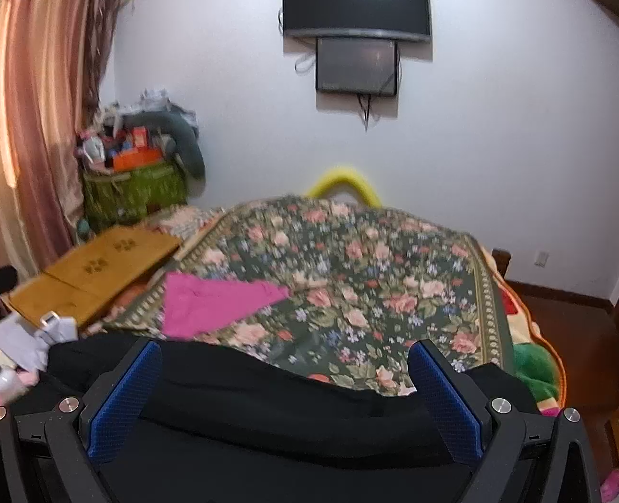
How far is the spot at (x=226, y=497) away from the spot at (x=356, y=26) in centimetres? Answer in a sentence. The real-world distance between the spot at (x=226, y=497) and the spot at (x=356, y=26) is approximately 162.4 cm.
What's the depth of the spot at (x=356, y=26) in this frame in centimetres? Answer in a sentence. The distance between the camera and the spot at (x=356, y=26) comes out to 110.9 cm.
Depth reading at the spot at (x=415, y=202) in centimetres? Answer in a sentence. Along the camera's viewing axis, the spot at (x=415, y=202) is 150.4 cm out.
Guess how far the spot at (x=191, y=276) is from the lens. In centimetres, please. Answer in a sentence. In camera coordinates, the spot at (x=191, y=276) has a depth of 60.1 cm.
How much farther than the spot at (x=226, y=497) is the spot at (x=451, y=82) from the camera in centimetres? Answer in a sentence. Depth-wise, the spot at (x=451, y=82) exceeds the spot at (x=226, y=497) by 100.7 cm.
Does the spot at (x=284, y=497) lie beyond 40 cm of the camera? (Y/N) N
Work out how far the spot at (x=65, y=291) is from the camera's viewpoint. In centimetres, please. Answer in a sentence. As far as I can tell, the spot at (x=65, y=291) is 56.5 cm from the camera.
